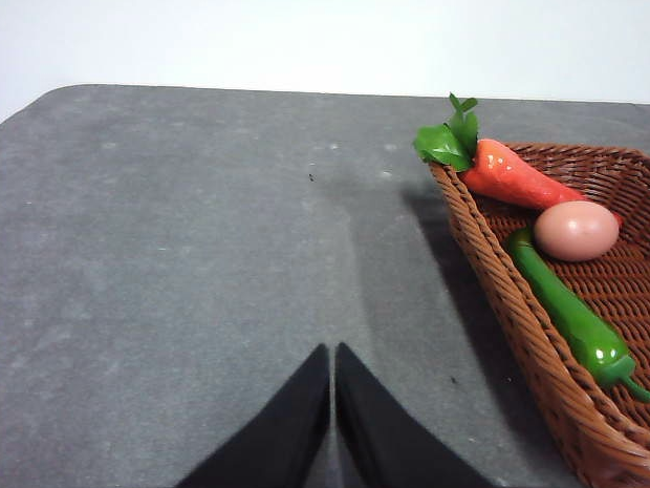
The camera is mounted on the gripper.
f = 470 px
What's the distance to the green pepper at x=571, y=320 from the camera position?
Approx. 0.256 metres
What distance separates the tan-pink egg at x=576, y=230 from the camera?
Approx. 0.331 metres
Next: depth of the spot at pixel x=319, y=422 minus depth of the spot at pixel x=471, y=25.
Approx. -0.587 metres
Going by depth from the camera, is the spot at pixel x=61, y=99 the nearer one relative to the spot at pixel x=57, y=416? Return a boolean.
False
